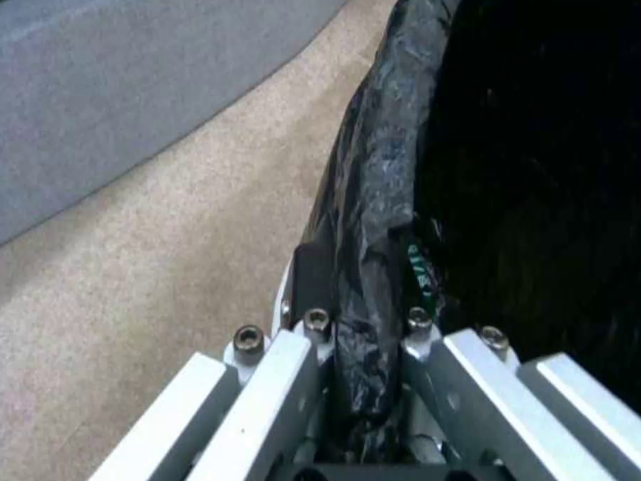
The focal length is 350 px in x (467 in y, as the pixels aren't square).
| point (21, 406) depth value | 33.2 centimetres. |
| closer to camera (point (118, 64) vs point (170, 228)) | Point (118, 64). |
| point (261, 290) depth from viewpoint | 42.0 centimetres. |
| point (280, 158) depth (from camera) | 51.1 centimetres. |
